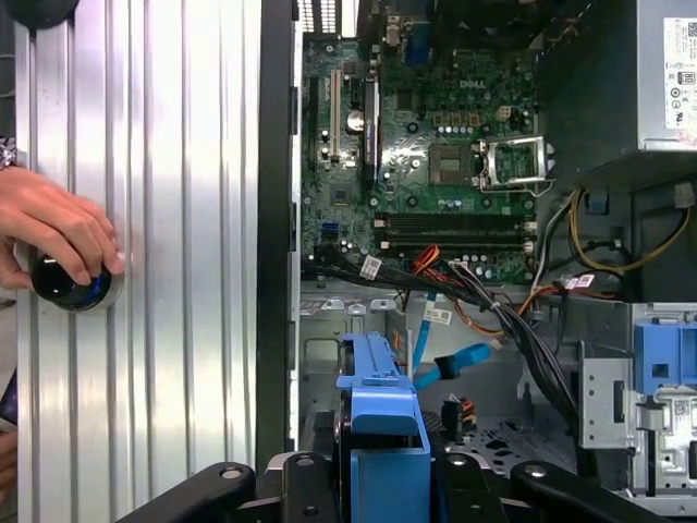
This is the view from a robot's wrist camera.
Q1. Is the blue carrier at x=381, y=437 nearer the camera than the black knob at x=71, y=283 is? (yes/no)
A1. yes

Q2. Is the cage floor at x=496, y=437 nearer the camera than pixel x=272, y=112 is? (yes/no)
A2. no

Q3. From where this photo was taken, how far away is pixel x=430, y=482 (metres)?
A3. 0.113 metres

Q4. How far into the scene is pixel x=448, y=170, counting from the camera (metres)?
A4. 0.433 metres

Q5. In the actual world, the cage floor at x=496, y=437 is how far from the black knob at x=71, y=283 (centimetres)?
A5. 42.7 centimetres

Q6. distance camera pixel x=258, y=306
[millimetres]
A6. 271 millimetres

